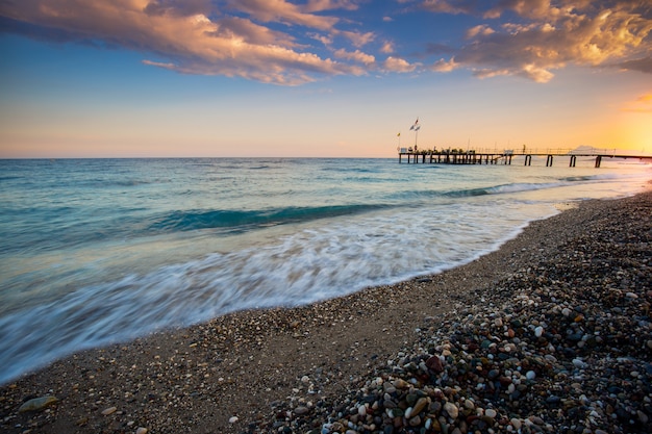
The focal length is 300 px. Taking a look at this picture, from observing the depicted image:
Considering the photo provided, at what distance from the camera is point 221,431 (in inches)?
108

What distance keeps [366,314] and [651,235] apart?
603 centimetres

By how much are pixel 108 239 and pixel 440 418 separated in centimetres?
1193

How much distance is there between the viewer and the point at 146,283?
6.45 metres

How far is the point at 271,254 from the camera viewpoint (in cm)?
820

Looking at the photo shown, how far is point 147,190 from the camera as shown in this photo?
2411 centimetres

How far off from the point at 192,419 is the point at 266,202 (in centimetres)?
1585

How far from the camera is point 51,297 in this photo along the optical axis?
5949mm

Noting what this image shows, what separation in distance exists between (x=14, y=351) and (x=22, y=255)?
6.44 meters

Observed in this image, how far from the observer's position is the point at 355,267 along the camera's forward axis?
272 inches

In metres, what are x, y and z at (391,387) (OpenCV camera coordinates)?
(0.51, 1.33, 2.37)

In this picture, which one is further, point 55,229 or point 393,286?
point 55,229

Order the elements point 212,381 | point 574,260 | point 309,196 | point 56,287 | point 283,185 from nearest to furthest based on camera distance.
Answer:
1. point 212,381
2. point 574,260
3. point 56,287
4. point 309,196
5. point 283,185

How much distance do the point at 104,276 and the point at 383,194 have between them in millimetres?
18693

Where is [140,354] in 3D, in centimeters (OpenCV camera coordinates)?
(-246, 182, 402)

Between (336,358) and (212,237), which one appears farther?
(212,237)

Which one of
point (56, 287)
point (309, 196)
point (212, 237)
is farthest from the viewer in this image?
point (309, 196)

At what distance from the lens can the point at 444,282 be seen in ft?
18.6

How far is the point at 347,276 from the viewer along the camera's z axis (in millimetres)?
6441

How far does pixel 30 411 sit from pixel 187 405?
1.64 m

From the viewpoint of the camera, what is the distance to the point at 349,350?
3688 mm

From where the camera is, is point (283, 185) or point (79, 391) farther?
point (283, 185)

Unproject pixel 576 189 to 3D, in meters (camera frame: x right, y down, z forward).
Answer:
(18.58, -2.01, 22.55)
